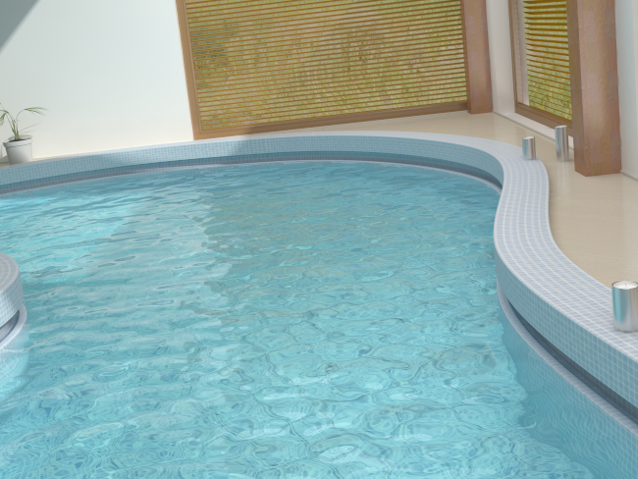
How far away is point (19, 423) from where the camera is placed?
4.35 meters

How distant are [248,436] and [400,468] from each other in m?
0.76

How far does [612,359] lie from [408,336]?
56.4 inches

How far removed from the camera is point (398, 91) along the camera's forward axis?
63.3 feet

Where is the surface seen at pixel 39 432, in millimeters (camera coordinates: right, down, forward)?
(-1365, 942, 4230)

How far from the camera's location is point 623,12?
696 cm

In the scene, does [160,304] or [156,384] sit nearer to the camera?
[156,384]

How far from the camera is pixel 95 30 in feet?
40.1

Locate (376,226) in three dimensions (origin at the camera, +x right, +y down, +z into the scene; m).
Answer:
(0.49, -0.12, 7.61)

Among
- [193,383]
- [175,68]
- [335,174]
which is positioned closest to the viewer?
[193,383]

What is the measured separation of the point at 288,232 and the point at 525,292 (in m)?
3.37

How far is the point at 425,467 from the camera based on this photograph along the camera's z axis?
3602mm

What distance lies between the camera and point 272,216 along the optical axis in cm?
841

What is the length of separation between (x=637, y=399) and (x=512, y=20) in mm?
8759

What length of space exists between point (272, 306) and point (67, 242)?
10.7ft

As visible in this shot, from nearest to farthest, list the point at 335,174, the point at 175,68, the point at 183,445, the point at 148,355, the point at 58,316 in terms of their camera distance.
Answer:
the point at 183,445
the point at 148,355
the point at 58,316
the point at 335,174
the point at 175,68

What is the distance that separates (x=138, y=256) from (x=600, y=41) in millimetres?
4226

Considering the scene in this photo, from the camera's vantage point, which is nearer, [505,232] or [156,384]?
[156,384]

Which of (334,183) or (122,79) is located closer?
(334,183)

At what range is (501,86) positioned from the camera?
1189cm

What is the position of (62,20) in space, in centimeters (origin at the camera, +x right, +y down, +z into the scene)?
(-369, -316, 1216)

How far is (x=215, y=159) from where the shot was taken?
1193cm

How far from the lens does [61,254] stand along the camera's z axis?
306 inches
